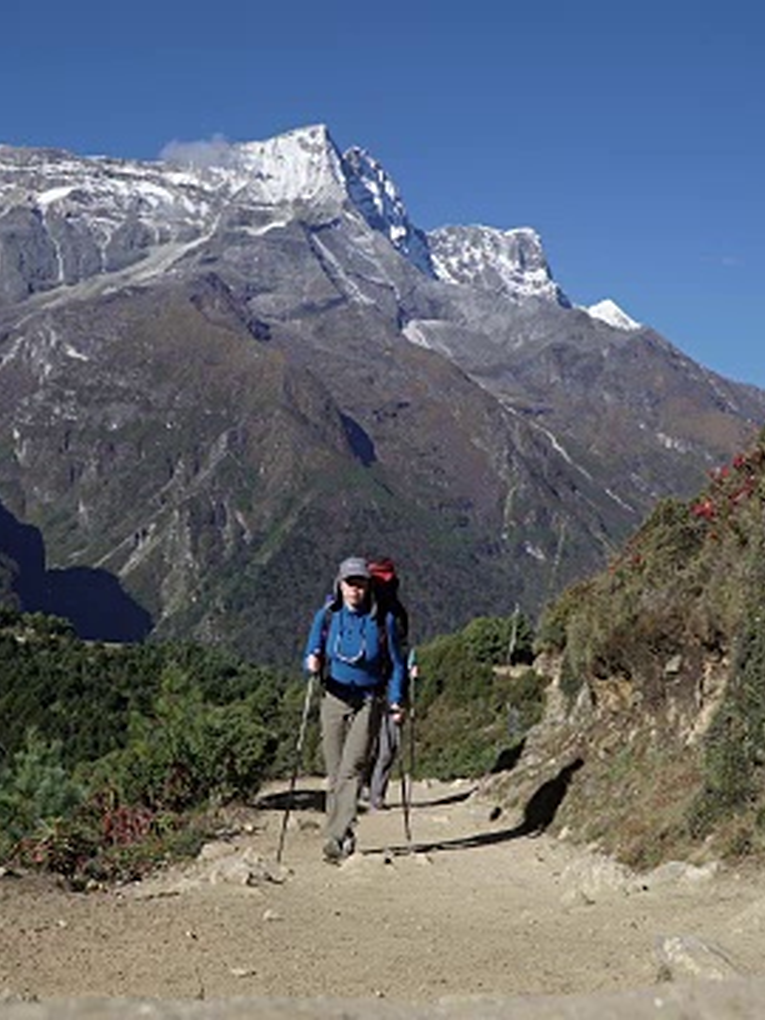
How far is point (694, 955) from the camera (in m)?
6.14
